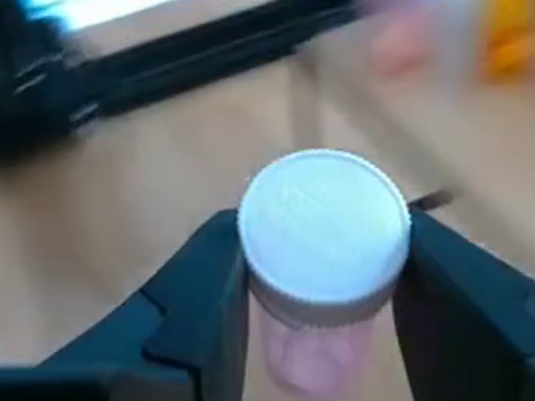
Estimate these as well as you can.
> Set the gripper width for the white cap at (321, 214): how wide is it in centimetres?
2.4 centimetres
